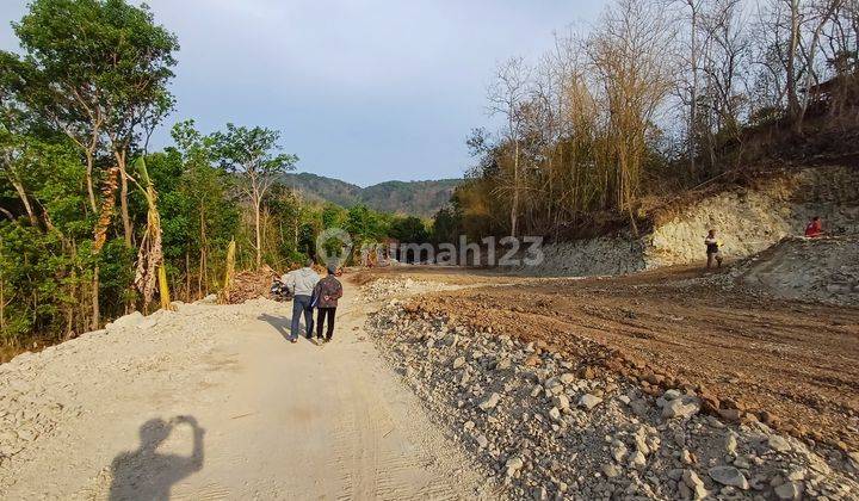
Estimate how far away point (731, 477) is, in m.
2.900
